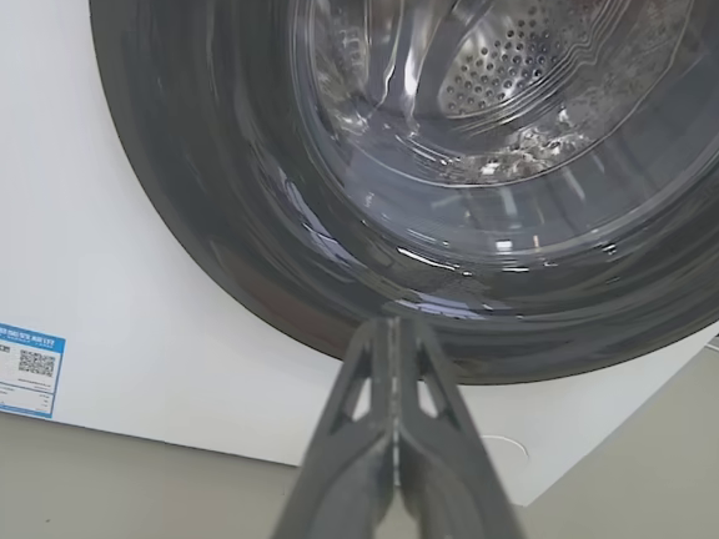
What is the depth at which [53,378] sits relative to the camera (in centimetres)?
49.5

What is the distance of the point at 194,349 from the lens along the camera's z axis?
483 mm

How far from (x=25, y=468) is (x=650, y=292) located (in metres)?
0.519

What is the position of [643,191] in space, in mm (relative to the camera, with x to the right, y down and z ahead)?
(207, -57, 426)

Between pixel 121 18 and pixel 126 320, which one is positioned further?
pixel 126 320

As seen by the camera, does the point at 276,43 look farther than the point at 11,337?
No

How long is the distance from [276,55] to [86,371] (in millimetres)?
302

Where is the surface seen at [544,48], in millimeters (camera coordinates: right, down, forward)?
(125, -151, 397)

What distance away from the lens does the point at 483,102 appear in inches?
16.41

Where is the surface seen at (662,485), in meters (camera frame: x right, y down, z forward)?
(0.408, 0.294, 0.795)

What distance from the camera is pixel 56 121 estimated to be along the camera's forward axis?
1.189 ft

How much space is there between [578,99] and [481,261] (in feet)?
0.446

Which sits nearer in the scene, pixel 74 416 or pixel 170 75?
pixel 170 75

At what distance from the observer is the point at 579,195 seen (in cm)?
43.9

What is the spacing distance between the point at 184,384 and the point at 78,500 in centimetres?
12.9

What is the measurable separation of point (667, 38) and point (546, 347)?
233 millimetres

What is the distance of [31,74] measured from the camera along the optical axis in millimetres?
345

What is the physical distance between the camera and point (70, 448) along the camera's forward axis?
54.1 centimetres

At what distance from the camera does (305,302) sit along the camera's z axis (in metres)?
0.420

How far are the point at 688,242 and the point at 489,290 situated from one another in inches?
5.84

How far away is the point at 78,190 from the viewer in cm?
39.1
